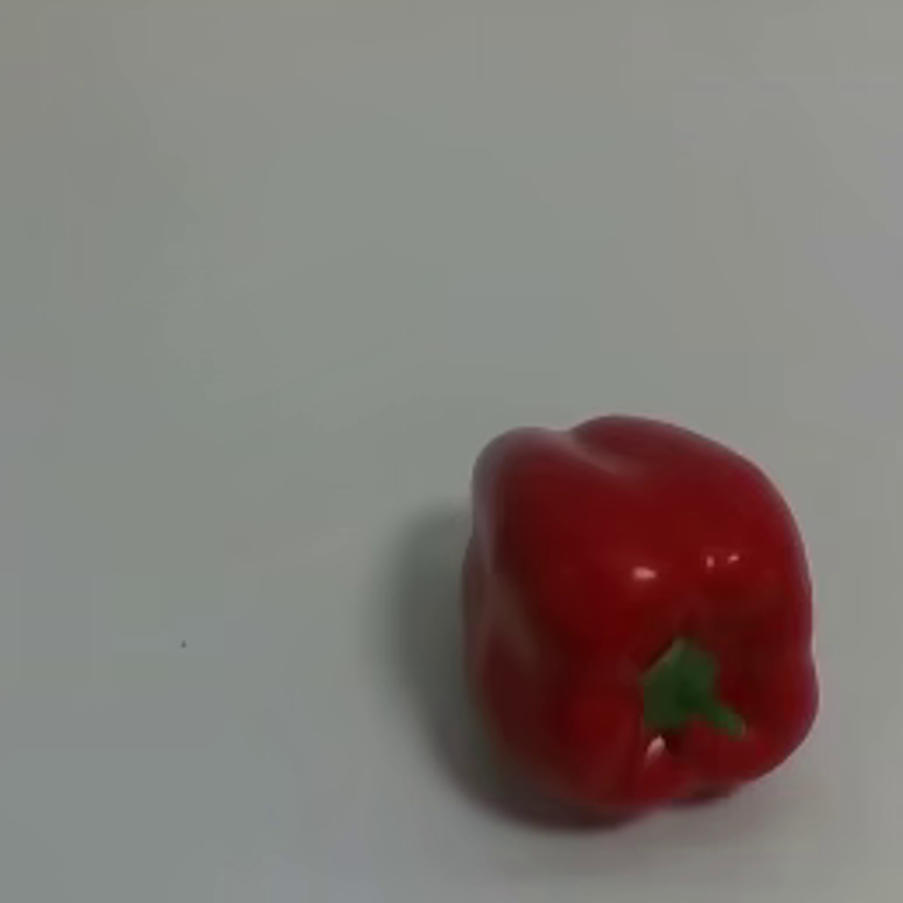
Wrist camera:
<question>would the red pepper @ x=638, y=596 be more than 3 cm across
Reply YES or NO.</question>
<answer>YES</answer>
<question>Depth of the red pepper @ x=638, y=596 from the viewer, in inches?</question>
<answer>16.5 in</answer>
